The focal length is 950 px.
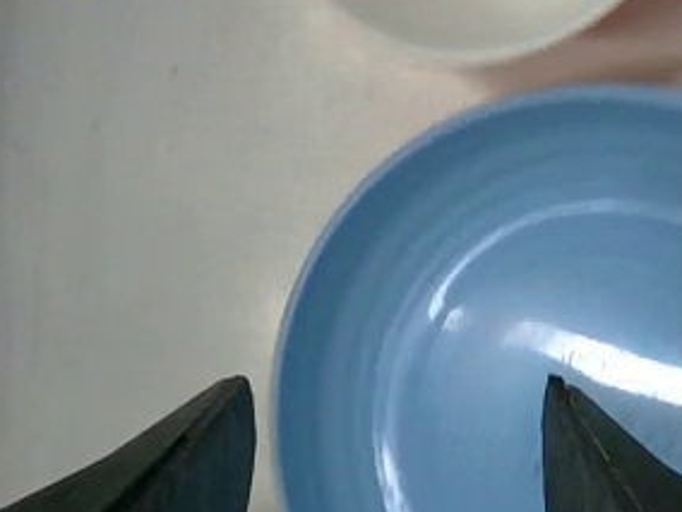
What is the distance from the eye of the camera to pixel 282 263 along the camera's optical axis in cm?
32.6

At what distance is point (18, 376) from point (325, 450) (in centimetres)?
15.2

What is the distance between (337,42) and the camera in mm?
311

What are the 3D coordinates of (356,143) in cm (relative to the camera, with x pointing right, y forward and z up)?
(0.6, 31.0, 3.7)

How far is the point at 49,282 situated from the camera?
0.374 metres

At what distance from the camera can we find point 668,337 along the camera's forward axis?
245 mm

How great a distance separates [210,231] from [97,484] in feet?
0.791

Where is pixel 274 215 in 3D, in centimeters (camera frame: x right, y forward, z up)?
(-2.2, 32.6, 1.4)

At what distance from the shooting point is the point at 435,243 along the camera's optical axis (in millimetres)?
275

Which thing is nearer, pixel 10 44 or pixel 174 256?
pixel 174 256

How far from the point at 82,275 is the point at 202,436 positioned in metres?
0.261

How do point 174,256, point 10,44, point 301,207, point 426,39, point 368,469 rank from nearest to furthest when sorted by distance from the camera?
point 426,39 < point 368,469 < point 301,207 < point 174,256 < point 10,44

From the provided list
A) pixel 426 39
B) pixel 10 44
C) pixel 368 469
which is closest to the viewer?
pixel 426 39

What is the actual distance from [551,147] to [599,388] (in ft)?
0.225

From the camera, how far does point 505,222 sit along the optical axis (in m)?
0.265

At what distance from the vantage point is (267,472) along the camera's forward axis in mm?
334

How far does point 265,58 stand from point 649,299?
15.4 centimetres

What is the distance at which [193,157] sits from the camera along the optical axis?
1.115 feet

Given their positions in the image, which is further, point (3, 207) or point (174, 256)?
point (3, 207)

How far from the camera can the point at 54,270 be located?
37.3 cm

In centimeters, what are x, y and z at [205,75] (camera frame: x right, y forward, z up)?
(-4.7, 33.5, 6.2)

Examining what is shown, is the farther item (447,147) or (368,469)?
(368,469)

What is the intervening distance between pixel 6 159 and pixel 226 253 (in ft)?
0.349
